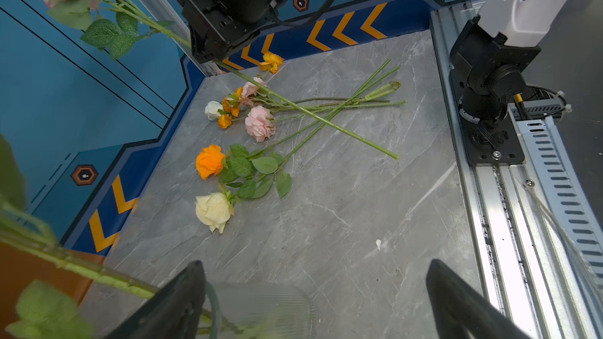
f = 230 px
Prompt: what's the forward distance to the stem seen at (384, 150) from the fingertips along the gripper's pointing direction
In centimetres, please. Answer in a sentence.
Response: The along-axis distance from the fingertips to the stem seen at (384, 150) works out to 29.9 cm.

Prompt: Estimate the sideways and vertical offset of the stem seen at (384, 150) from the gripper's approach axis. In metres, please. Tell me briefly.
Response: You'd move 0.127 m right and 0.108 m down.

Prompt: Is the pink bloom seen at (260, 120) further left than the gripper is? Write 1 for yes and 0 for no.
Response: 1

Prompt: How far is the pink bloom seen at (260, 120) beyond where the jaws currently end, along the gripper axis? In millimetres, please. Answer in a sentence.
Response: The pink bloom seen at (260, 120) lies ahead of the gripper tips, along the gripper axis, by 415 mm.

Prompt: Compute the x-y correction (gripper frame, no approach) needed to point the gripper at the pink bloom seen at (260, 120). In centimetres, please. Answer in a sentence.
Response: It's 11.9 cm left and 9.9 cm down in the gripper's frame.

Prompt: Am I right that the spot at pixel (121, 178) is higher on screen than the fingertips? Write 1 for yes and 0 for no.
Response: 1.

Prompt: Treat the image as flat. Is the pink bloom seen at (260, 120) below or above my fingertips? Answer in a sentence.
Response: In the image, the pink bloom seen at (260, 120) is above the fingertips.

